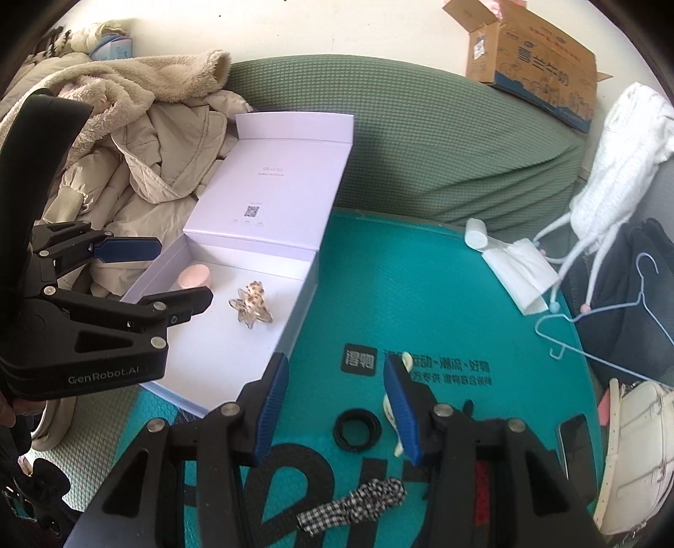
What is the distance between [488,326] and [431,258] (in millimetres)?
152

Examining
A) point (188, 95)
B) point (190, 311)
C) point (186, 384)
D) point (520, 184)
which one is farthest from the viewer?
point (520, 184)

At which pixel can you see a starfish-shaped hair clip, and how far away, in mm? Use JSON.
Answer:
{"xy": [252, 307], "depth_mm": 284}

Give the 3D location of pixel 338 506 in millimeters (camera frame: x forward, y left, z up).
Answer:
(158, -3, -177)

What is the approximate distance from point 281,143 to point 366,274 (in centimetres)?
28.5

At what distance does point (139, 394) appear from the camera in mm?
229

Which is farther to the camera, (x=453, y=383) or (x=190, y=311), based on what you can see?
(x=453, y=383)

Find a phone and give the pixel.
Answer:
(577, 443)

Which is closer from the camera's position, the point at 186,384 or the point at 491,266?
the point at 186,384

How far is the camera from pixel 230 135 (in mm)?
417

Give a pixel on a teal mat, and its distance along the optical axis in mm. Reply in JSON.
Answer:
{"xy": [421, 295], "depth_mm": 358}

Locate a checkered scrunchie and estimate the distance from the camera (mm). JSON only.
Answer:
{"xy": [352, 504], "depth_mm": 159}

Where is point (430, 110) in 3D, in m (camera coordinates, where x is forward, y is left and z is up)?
(0.377, -0.182, 0.342)

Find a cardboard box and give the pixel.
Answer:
(544,63)

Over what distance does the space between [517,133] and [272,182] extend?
498 mm

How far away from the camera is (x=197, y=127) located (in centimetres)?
37.2

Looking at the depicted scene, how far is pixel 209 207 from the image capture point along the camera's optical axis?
0.363 meters

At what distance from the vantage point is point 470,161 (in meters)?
0.432

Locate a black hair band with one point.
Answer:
(357, 430)

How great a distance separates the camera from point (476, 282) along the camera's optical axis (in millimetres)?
383

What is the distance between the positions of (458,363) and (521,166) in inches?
17.09

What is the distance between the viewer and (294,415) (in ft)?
0.783

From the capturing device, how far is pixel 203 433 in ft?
0.203
